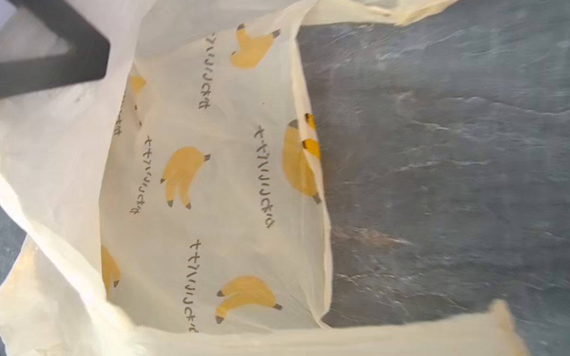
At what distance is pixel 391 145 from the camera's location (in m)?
0.287

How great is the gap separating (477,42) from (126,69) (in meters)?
0.247

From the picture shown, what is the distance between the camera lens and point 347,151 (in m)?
0.297

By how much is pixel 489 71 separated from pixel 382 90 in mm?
67

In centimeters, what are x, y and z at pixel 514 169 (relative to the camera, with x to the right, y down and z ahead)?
(13.9, -0.3, 25.5)

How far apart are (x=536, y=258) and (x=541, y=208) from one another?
28 mm

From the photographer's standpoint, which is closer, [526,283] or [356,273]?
[526,283]

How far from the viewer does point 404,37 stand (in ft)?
1.014

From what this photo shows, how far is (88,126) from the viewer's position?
0.439 feet

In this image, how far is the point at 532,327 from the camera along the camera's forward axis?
22.6 centimetres

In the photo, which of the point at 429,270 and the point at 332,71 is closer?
the point at 429,270

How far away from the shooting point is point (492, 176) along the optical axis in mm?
258

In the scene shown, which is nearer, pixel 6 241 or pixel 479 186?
pixel 479 186

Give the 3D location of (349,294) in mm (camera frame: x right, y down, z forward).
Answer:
(44, 78, 264)

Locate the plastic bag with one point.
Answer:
(207, 202)

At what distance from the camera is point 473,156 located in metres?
0.266

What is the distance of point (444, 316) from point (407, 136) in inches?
4.64

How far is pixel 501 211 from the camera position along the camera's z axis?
0.819ft
